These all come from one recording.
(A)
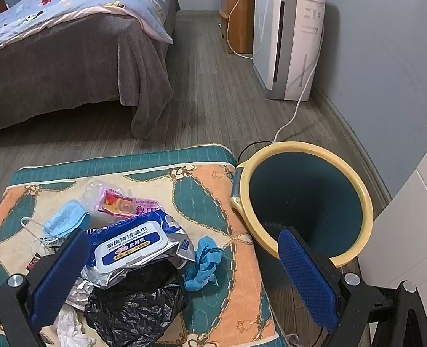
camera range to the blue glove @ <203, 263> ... 293 mm
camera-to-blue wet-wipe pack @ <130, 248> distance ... 265 mm
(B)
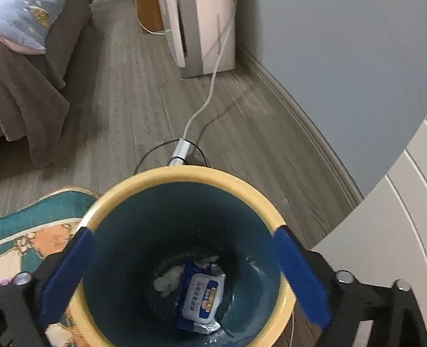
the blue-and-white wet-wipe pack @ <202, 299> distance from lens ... 400 mm
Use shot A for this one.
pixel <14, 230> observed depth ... 330 mm
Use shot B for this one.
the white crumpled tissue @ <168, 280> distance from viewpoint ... 429 mm
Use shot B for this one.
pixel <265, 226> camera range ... 270 mm
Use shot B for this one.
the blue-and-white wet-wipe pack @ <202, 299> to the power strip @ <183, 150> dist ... 348 mm
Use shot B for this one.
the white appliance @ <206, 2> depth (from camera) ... 651 mm
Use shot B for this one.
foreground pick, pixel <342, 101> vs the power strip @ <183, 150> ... Pixel <342, 101>
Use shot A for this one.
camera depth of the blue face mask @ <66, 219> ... 311 mm
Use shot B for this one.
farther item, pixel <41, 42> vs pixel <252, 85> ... Pixel <252, 85>
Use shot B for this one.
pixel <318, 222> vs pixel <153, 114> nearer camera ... Pixel <318, 222>
